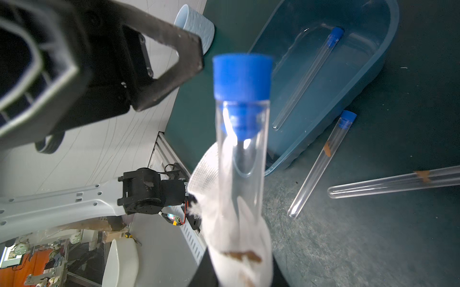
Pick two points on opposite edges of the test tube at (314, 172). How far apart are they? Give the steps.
True size ≈ 15.8 cm
Edges: (289, 216), (350, 112)
Size in the image = √((350 − 289)² + (216 − 112)²) = 121 px
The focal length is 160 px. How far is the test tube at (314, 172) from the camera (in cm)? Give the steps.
Depth = focal length × true size ÷ size in the image = 160 × 15.8 ÷ 121 = 20.9 cm
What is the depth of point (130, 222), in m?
0.65
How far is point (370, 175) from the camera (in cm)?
18.7
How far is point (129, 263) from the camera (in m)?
0.53
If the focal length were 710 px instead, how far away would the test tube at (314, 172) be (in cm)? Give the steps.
Depth = focal length × true size ÷ size in the image = 710 × 15.8 ÷ 121 = 92.7 cm
